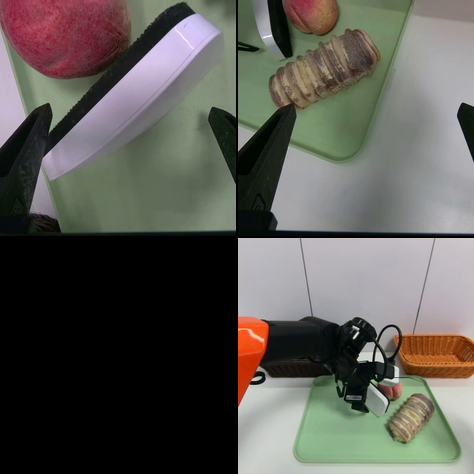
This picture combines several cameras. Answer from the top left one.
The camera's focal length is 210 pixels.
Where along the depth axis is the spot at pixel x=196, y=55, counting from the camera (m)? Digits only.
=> 0.087
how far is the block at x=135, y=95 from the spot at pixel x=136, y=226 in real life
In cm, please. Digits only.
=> 15.0
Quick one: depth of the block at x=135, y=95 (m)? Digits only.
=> 0.097
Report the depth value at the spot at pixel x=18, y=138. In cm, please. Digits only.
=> 9.3
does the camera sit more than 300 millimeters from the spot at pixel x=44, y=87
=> No.
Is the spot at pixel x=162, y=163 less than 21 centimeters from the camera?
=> Yes.
